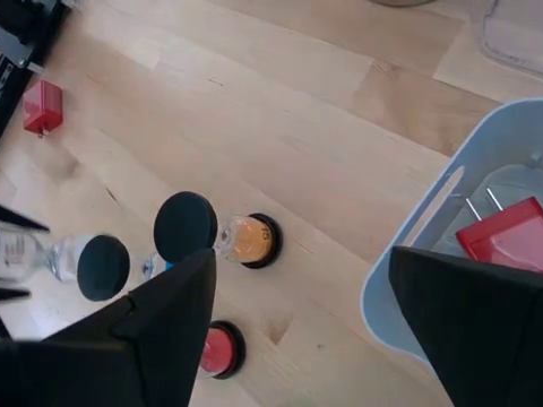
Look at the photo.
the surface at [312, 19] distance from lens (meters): 0.327
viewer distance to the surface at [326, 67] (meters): 0.312
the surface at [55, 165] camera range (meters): 0.477
